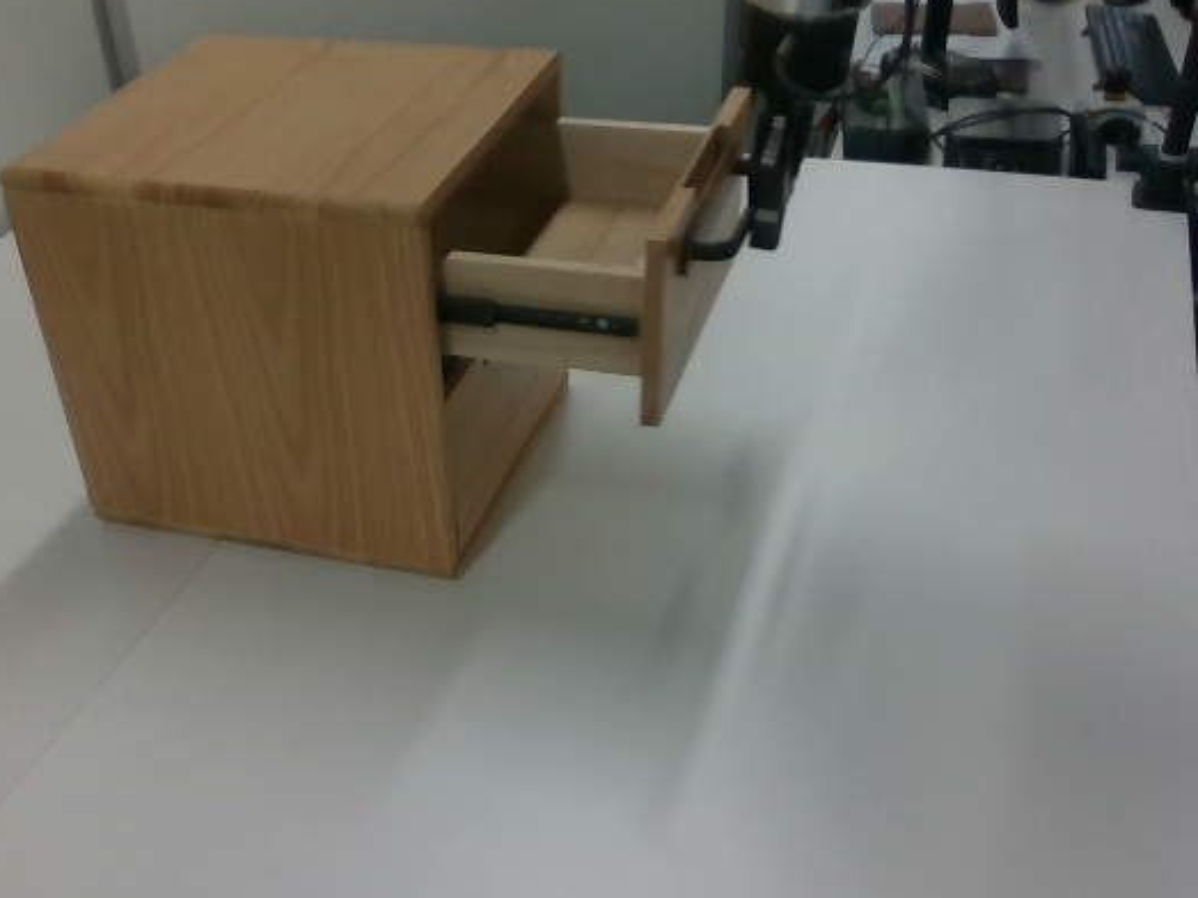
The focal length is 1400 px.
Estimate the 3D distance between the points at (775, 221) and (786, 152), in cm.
6.5
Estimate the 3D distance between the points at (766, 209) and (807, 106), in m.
0.08
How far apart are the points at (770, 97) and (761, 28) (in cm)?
4.6
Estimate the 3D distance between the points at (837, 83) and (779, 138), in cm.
5.2
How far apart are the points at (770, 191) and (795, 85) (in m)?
0.08
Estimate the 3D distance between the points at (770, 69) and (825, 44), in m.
0.04
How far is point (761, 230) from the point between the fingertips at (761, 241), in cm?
1.8
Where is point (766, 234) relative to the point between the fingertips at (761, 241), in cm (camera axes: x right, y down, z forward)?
-0.1, -0.1, -1.9
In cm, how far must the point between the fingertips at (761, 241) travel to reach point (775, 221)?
2.4
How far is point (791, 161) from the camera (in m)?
1.01
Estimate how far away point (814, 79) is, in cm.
95.3
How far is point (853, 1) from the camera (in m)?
0.91
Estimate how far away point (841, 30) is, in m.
0.94
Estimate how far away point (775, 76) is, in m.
0.96
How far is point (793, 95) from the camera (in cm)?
95.9
